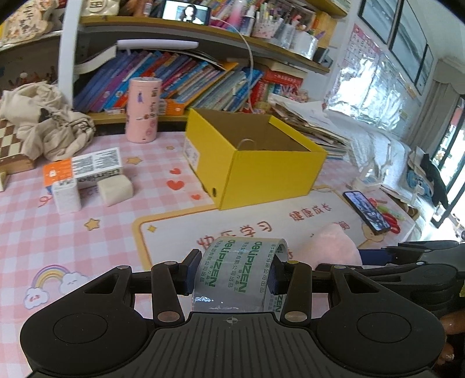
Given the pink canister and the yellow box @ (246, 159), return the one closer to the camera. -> The yellow box.
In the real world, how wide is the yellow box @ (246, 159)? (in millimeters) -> Roughly 308 mm.
